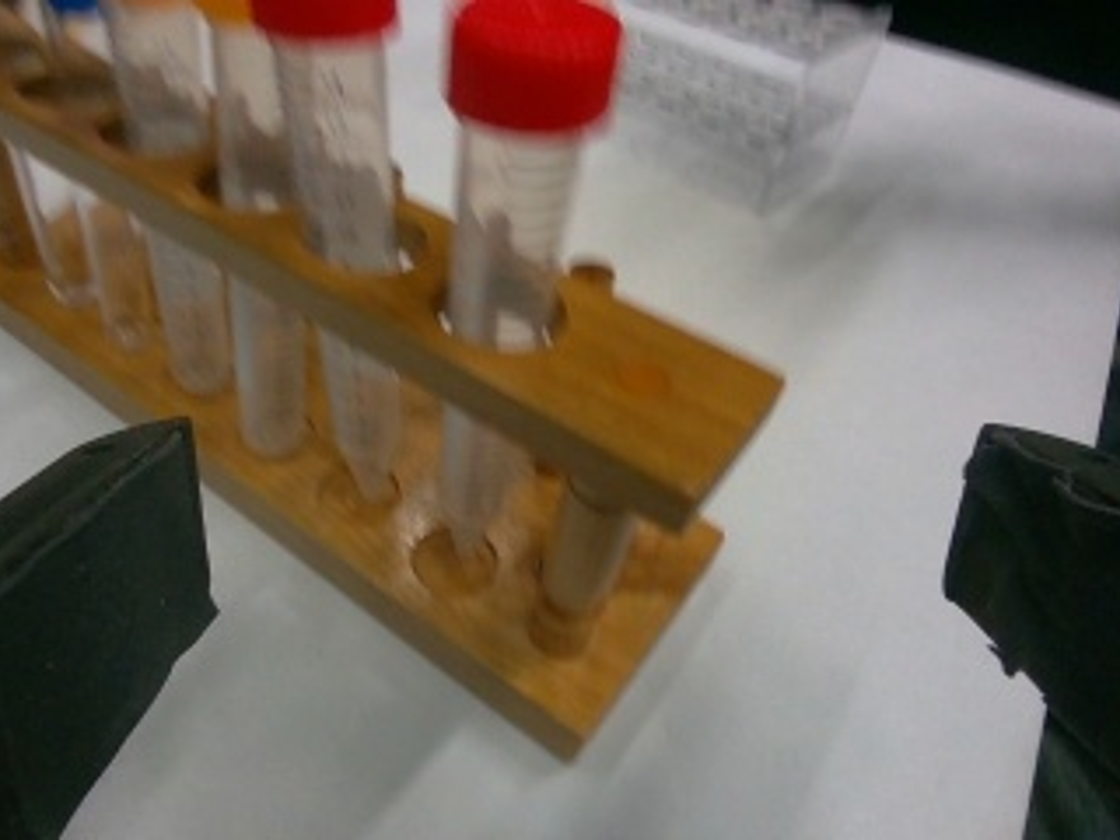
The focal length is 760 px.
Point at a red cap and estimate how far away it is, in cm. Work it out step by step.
Pixel: (533, 64)
Opposite edges: (449, 66), (614, 66)
Span in the image = 614 - 449 = 165 px
Real span ≈ 2.0 cm
Depth = focal length * real span / span in the image = 760 * 2.0 / 165 = 9.2 cm
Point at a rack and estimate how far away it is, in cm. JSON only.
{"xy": [635, 407], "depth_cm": 11.2}
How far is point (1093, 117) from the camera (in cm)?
48.1
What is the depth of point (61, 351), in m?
0.215
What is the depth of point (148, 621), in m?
0.078
